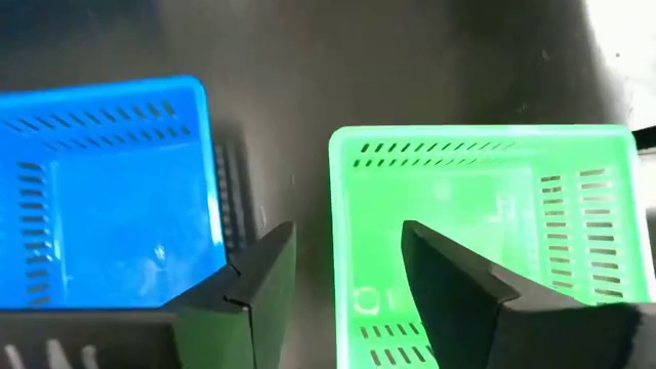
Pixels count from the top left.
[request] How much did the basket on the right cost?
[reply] I can't tell its price from the photo.
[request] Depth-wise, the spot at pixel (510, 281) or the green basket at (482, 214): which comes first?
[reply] the spot at pixel (510, 281)
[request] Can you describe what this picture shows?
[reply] A dark gripper is held over a dark, shiny surface with a blue plastic basket on the left and a bright green one on the right.
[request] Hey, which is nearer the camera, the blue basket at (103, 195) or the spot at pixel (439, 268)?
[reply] the spot at pixel (439, 268)
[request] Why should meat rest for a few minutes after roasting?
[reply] Resting helps the meat hold on to its juices when it's cut.
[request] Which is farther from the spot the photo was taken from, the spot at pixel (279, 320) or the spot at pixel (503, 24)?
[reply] the spot at pixel (503, 24)
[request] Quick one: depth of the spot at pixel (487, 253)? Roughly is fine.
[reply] roughly 21 cm
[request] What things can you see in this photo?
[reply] Two plastic baskets, gripper fingers, a dark surface
